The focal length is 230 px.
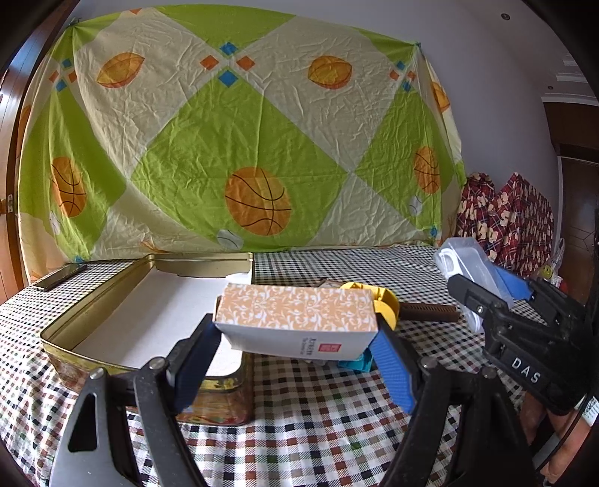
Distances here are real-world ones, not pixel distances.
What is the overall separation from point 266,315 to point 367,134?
61.0cm

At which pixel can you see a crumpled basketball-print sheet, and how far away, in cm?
(243, 149), 46.7 cm

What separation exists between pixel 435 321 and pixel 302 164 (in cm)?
43.5

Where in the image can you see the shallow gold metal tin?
(63, 330)

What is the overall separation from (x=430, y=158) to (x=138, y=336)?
0.86 meters

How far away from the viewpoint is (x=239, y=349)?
0.377 feet

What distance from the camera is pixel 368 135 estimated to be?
54.4 cm

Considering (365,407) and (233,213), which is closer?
(365,407)

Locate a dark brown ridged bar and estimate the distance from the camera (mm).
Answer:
(427, 311), 261 mm

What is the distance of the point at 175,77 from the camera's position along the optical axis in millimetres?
363

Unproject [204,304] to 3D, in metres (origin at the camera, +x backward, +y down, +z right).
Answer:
(-0.293, 0.066, -0.120)

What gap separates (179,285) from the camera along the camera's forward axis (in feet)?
1.12

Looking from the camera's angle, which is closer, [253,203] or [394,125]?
[253,203]

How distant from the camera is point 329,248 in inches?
23.83

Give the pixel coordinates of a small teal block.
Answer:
(356, 362)

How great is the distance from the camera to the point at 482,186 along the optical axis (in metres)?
0.71

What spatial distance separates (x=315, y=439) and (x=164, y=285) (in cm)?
31.8

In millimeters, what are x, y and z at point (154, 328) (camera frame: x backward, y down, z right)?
(-220, 83, -160)

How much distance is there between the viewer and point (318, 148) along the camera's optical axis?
51.6 centimetres

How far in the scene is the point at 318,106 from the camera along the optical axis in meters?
0.49

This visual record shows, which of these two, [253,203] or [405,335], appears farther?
[253,203]

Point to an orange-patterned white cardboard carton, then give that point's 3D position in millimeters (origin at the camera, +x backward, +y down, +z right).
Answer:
(297, 323), at (-98, 29, 2)
